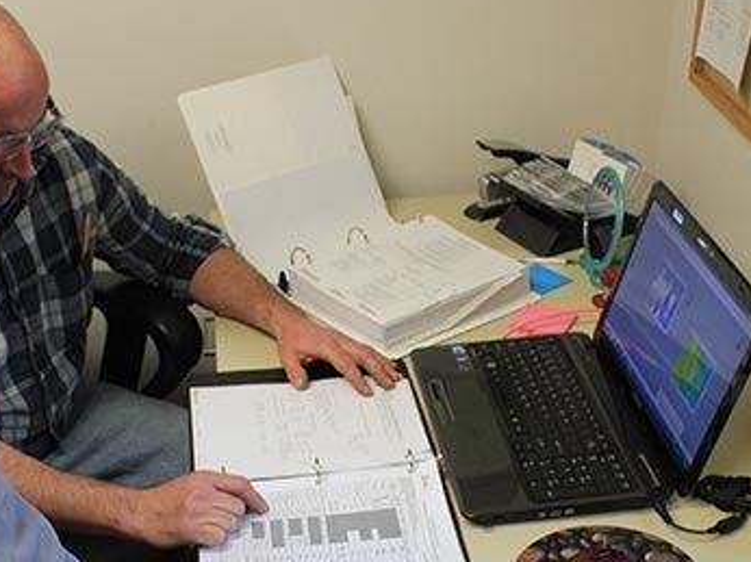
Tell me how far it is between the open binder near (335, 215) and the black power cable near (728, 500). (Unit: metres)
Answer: 0.78m.
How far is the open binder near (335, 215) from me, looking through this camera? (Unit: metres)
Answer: 2.50m.
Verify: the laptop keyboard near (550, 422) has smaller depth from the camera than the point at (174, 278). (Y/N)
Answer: Y.
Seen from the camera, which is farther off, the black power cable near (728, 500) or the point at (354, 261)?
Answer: The point at (354, 261).
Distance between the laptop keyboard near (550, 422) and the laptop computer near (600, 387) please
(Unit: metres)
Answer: 0.09m.
